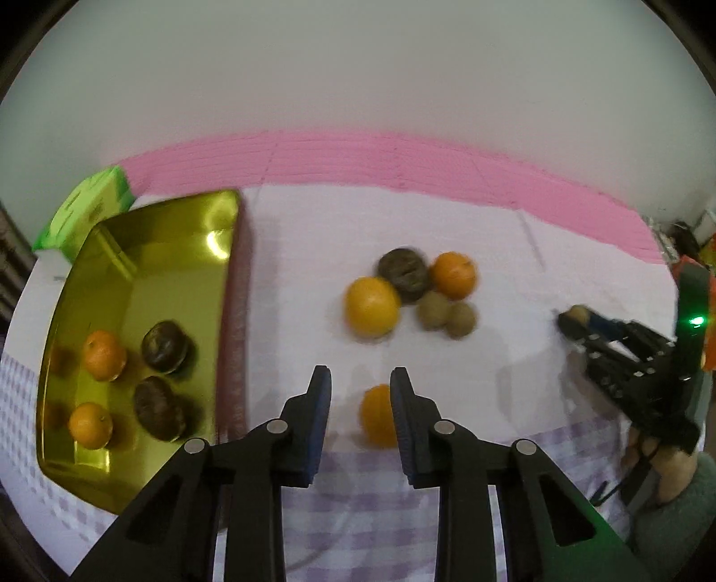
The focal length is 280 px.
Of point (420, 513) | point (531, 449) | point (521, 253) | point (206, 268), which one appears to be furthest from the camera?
point (521, 253)

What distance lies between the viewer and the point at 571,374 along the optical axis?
18.4 cm

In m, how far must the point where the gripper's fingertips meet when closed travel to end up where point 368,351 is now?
0.055

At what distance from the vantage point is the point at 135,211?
0.180 meters

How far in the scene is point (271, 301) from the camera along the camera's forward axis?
0.653 ft

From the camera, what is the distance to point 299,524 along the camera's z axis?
4.74 inches

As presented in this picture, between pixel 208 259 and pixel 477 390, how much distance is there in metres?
0.239

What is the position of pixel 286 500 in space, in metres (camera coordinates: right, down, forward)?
(-0.043, 0.117, 0.128)

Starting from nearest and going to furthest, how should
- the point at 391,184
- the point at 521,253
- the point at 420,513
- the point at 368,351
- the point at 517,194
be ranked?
the point at 420,513
the point at 368,351
the point at 521,253
the point at 391,184
the point at 517,194

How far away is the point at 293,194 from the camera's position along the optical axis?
0.870 feet

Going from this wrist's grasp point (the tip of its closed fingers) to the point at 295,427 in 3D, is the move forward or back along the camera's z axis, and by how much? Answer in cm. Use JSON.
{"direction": "back", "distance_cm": 5.3}

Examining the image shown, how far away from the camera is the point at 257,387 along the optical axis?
16.5 cm

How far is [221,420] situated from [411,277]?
152 millimetres

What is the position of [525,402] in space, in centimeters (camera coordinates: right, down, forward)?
(12.6, 7.5, 17.1)

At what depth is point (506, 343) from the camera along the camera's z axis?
196 millimetres

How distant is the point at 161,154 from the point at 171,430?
427mm

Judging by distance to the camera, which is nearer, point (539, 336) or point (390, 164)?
point (539, 336)

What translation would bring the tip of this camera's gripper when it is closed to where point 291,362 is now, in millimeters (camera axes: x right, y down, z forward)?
(-45, 5, 45)

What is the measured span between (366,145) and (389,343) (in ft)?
0.896

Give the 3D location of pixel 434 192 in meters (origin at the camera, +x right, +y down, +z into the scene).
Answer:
(0.086, -0.125, 0.286)

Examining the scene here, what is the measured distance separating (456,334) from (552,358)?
0.100 meters

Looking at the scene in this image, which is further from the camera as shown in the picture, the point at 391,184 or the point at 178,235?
the point at 391,184

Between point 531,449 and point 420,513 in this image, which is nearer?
point 531,449

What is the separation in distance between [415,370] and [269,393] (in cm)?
9.7

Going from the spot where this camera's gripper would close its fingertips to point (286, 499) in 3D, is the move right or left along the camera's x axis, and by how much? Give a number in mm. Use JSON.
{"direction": "left", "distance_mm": 43}

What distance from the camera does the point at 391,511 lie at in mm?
129

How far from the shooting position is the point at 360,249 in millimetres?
232
